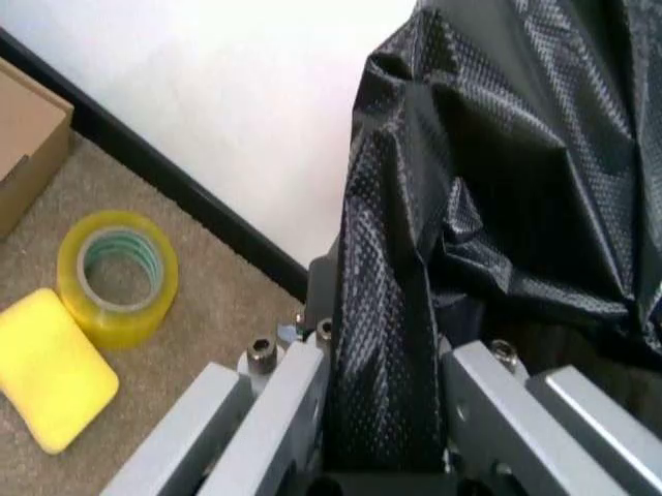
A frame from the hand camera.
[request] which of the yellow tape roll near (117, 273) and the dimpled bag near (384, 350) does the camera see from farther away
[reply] The yellow tape roll.
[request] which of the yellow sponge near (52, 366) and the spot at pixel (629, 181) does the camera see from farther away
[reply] The yellow sponge near (52, 366).
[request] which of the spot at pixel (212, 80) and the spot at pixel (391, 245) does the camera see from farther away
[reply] The spot at pixel (212, 80).
